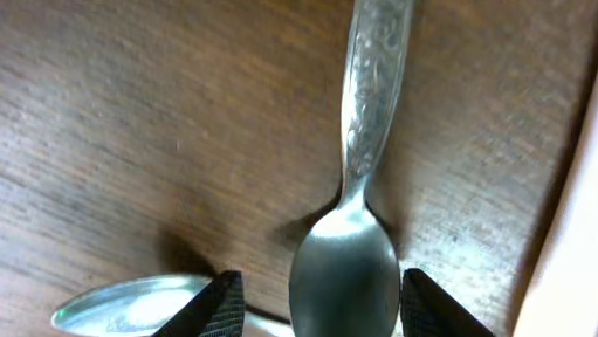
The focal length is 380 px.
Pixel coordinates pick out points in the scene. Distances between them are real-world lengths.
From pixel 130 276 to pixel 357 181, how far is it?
7.3 cm

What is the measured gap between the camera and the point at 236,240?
10.3 centimetres

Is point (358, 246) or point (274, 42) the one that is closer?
point (274, 42)

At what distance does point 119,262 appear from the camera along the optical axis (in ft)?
0.364

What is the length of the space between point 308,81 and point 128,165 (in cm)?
4.9

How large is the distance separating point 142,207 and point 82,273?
0.034 metres

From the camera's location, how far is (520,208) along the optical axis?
8.9 cm

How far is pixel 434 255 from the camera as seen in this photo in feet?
0.324

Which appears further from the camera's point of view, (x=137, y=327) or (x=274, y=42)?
(x=137, y=327)

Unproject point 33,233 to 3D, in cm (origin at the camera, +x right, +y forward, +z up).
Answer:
(-7.2, 10.9, -1.8)

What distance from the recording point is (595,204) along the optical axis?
0.281ft

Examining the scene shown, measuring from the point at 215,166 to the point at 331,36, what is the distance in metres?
0.041

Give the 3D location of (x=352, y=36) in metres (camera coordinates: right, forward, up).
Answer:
(0.011, 0.073, 0.026)

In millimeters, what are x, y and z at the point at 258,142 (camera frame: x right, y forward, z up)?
(-9, 87, 6)

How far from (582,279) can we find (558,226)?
21 mm

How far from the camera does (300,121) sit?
0.274 ft

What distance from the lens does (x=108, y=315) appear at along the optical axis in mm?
96

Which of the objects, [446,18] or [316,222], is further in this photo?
[316,222]

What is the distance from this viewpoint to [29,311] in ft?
0.413

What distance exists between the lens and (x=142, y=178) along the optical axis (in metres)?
0.095

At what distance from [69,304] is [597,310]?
0.138m
